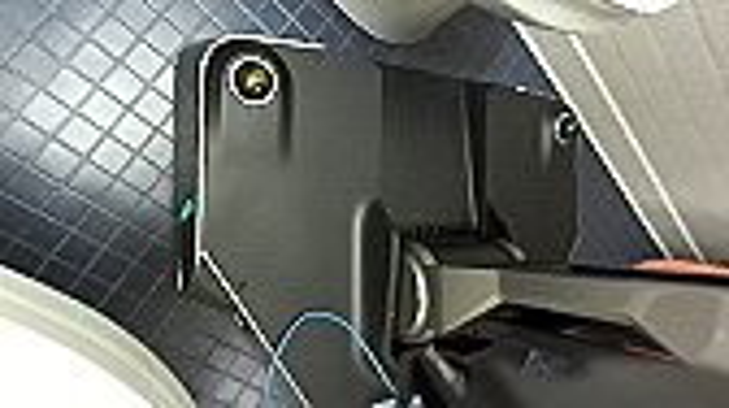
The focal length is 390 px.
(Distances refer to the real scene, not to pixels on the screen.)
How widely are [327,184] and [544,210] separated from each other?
0.407 m

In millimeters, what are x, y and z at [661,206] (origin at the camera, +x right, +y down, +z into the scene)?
(971, -23, 1236)

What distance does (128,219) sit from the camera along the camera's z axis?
0.561 meters

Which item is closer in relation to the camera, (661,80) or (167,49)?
(167,49)

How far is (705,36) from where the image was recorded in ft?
2.675

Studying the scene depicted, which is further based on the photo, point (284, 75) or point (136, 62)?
point (136, 62)

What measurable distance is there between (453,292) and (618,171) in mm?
1104

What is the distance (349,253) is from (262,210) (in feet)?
0.404

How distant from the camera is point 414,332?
1.499 ft

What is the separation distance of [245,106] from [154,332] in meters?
0.378

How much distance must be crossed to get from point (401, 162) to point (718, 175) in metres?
1.035

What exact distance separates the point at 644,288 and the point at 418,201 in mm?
337

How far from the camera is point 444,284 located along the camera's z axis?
425 mm

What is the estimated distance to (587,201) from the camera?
3.955ft

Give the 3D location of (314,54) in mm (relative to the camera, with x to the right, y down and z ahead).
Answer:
(-55, -196, 478)

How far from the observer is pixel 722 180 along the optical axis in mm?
1052

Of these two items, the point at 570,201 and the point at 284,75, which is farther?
the point at 570,201

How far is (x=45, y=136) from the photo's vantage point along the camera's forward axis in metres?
0.492

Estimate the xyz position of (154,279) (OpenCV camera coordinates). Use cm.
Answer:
(-31.1, 10.1, 58.5)

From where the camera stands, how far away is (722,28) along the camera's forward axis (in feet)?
2.570

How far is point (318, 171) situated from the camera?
47.9 cm

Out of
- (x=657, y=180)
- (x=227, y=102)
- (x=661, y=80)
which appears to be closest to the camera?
(x=227, y=102)

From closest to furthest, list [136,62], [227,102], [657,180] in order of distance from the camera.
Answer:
1. [227,102]
2. [136,62]
3. [657,180]
